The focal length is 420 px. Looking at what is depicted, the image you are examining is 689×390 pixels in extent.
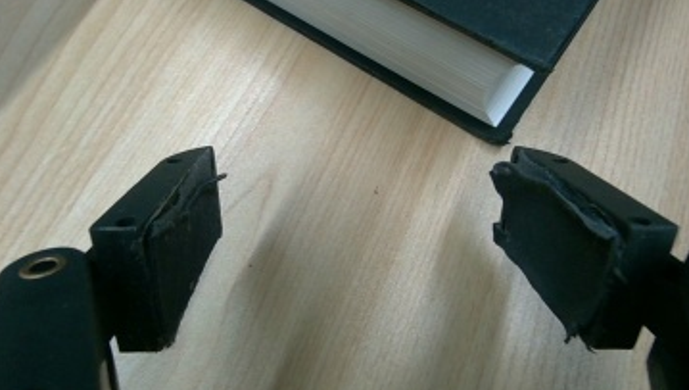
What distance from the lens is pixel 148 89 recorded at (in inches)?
5.23

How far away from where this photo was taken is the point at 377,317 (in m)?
0.108

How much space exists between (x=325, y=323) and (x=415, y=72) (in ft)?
0.246

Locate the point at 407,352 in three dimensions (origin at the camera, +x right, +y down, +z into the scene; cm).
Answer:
(1.6, 3.9, 10.6)

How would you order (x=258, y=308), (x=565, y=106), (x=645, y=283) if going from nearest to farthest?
(x=645, y=283)
(x=258, y=308)
(x=565, y=106)

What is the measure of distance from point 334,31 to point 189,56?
0.050m

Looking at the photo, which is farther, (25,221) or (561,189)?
(25,221)

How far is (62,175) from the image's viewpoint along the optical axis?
0.123 meters

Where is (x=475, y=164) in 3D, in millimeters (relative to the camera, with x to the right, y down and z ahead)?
(38, -9, 123)

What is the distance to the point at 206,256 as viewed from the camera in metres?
0.090

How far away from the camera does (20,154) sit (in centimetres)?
12.5

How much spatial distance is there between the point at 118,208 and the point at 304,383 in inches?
2.45

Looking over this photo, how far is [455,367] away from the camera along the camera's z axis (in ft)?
0.343

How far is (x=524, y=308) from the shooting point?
0.110 metres

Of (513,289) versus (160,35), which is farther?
(160,35)

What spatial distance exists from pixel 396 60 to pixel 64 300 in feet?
0.333

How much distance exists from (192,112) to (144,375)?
0.250ft

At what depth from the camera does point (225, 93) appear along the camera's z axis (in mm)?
132

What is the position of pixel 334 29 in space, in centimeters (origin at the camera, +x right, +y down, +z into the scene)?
(-0.3, -5.2, 13.0)

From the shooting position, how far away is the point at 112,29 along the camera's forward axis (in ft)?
0.465

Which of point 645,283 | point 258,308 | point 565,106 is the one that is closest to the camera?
point 645,283

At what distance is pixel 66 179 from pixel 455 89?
11.8 centimetres

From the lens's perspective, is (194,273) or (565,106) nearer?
(194,273)
